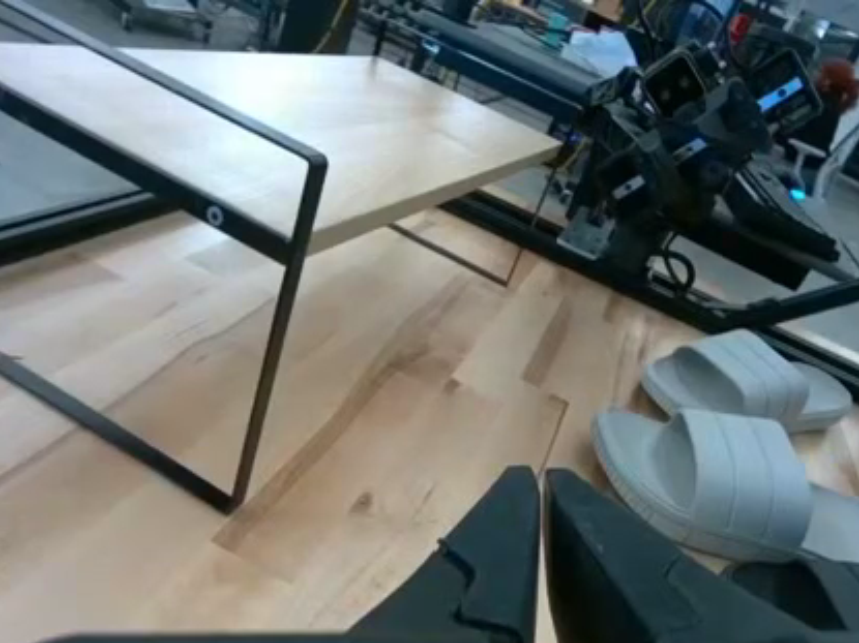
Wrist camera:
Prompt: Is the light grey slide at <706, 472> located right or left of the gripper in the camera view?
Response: right

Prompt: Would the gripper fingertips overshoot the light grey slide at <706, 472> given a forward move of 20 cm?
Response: nope

